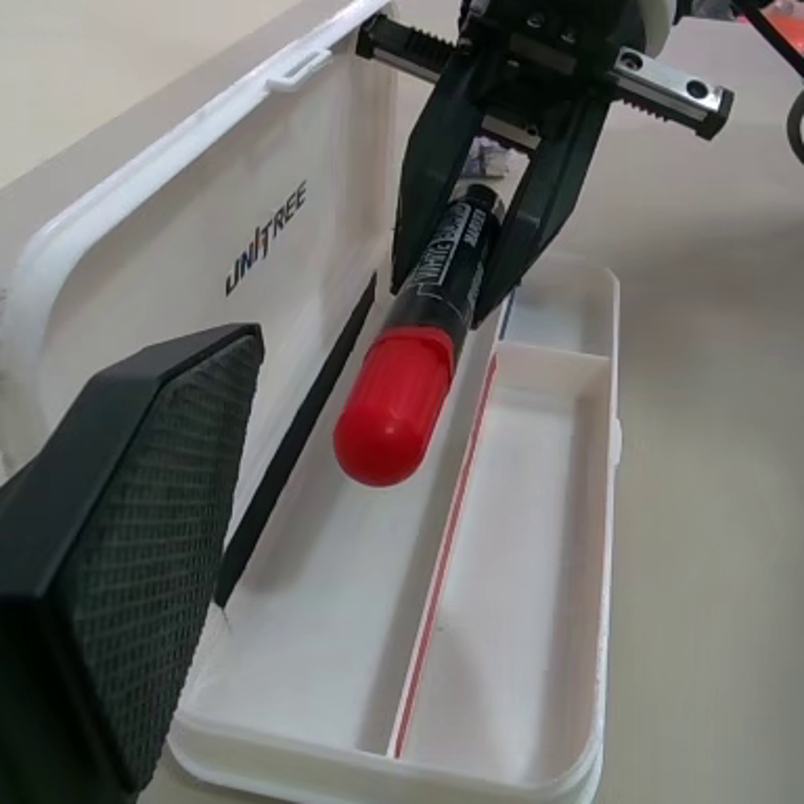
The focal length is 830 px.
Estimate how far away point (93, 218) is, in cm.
12.5
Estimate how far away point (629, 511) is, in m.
0.217
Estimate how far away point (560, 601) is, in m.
0.191
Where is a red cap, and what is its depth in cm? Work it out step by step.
Location: (382, 438)
Edges: (354, 389), (437, 420)
Span in the image = sqrt((437 - 354)**2 + (420 - 389)**2) = 89 px
True span ~ 1.7 cm
Depth = focal length * true span / span in the image = 830 * 1.7 / 89 = 15.9 cm
